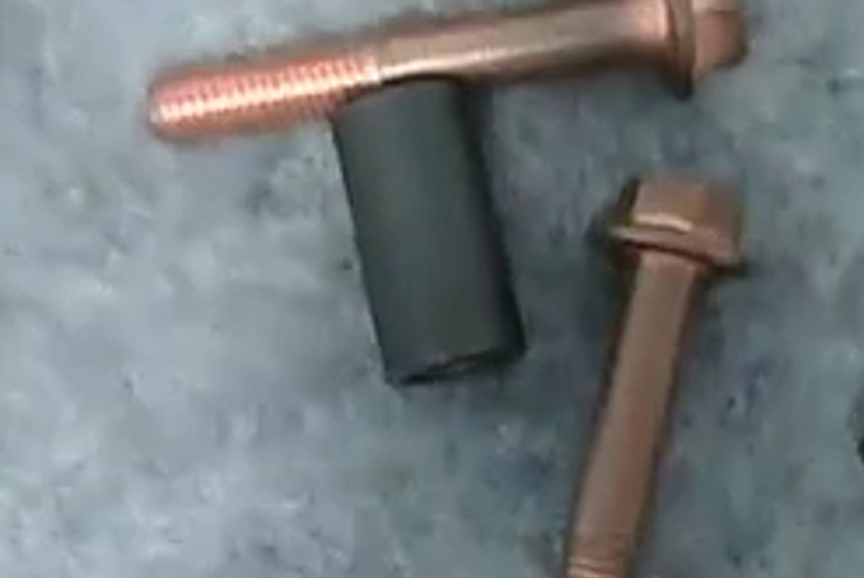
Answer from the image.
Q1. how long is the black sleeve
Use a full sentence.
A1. The real-world length of the black sleeve comes to approximately 3.1 centimetres.

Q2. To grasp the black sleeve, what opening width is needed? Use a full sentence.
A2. The span of the black sleeve from edge to edge is 1.6 centimetres.

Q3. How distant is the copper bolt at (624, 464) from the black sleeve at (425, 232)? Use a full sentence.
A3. The black sleeve and the copper bolt are 3.3 centimetres apart.

